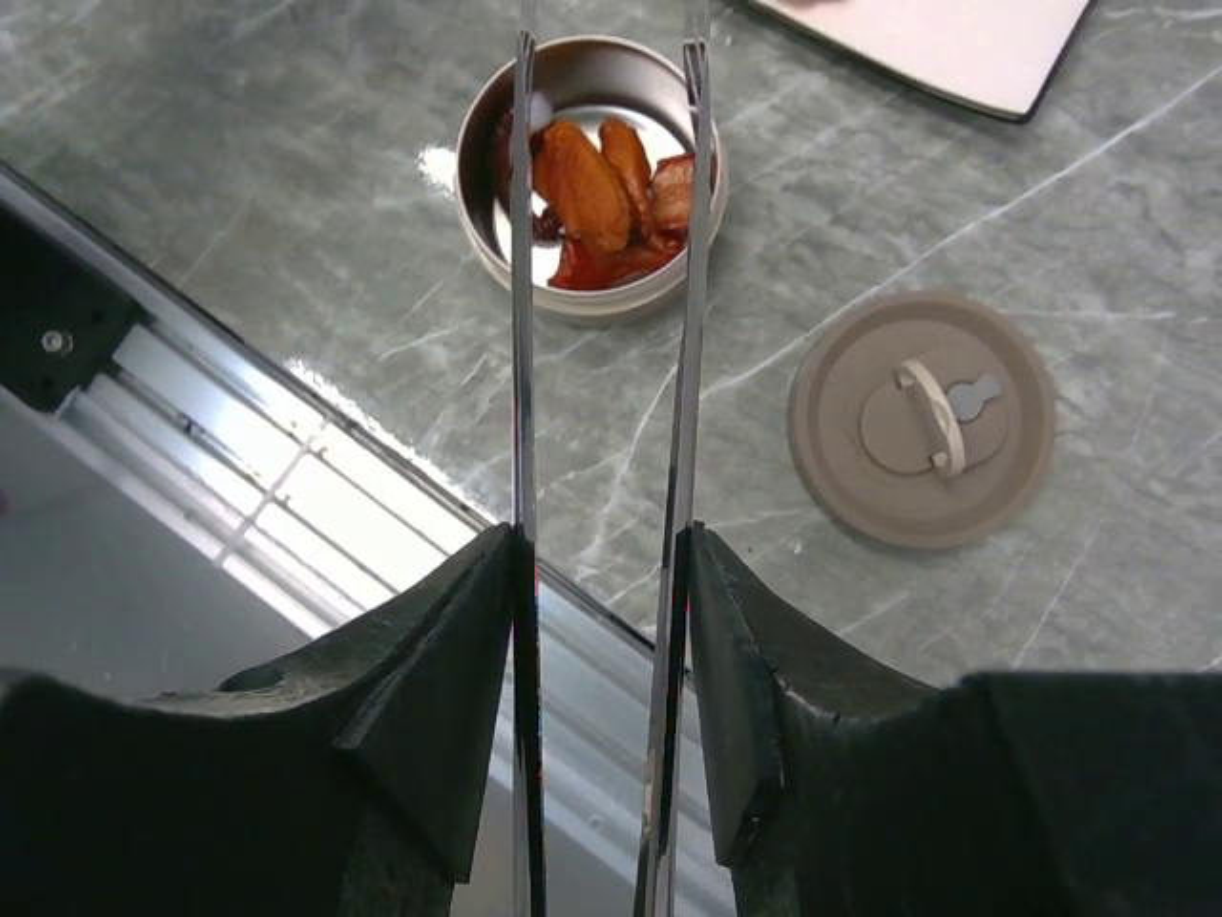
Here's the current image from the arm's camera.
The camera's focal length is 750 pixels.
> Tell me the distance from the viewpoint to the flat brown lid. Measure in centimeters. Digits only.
33.8
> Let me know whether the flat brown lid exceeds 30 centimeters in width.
no
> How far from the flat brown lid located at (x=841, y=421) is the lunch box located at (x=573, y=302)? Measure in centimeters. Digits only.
13.0
